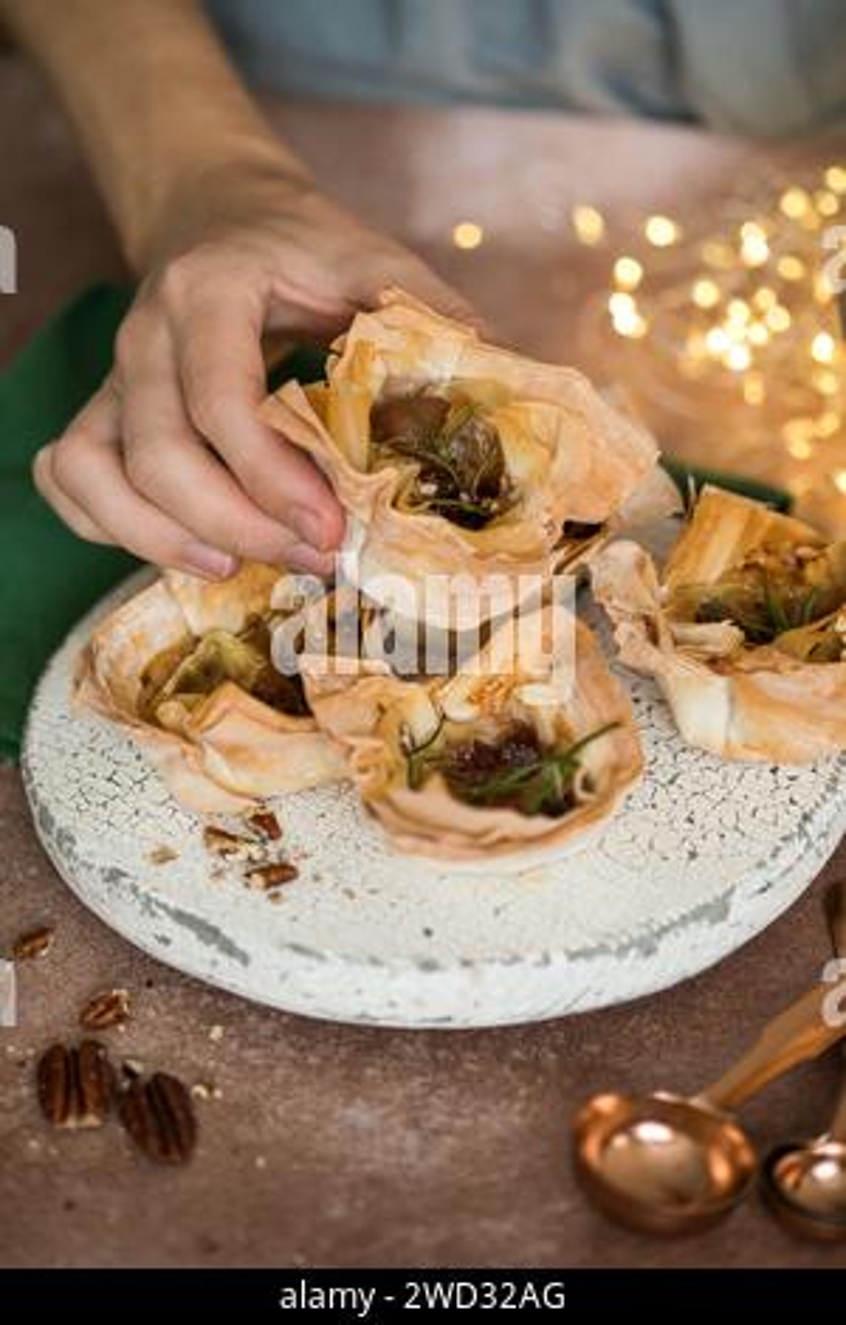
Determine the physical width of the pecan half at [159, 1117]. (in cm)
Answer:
1.5 centimeters wide.
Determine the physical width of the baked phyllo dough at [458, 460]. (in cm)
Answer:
8.0 centimeters wide.
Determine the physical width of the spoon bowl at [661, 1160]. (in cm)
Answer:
3.9 centimeters wide.
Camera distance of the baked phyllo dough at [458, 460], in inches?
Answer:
The baked phyllo dough at [458, 460] sits about 25.1 inches away.
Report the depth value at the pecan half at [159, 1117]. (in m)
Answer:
It's 0.622 meters away.
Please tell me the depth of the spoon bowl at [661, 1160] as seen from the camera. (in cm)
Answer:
Estimated at 59.9 centimeters.
